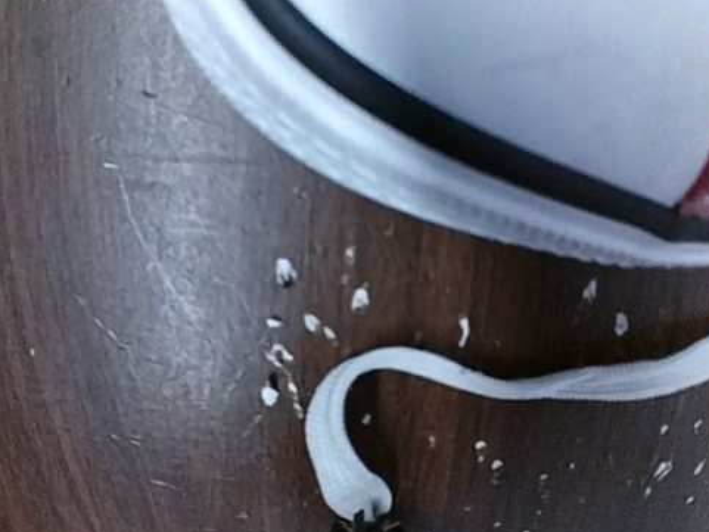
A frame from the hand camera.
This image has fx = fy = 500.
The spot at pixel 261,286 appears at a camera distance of 0.08 meters.
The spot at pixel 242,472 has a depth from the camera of 0.09 meters.
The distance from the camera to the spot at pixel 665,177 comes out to 0.04 meters.
